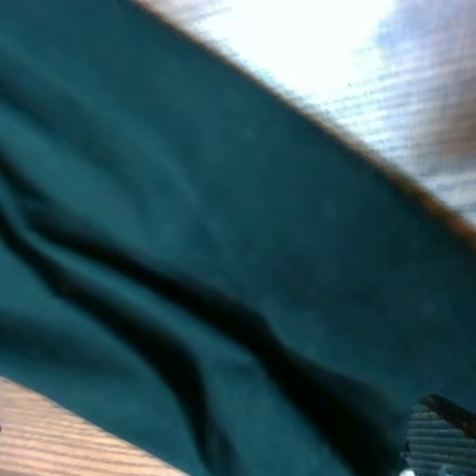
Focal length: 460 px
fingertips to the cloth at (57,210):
Left 6.1 centimetres, then up 0.8 centimetres, then forward 10.8 centimetres.
